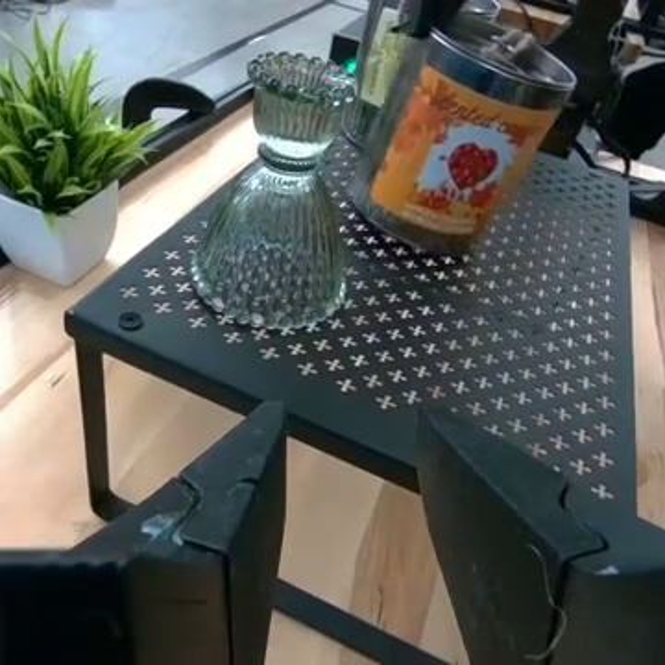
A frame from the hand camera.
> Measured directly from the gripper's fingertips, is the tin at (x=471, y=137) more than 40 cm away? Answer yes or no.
No
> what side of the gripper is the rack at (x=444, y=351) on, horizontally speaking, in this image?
Right
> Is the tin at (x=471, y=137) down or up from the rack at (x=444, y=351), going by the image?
Up
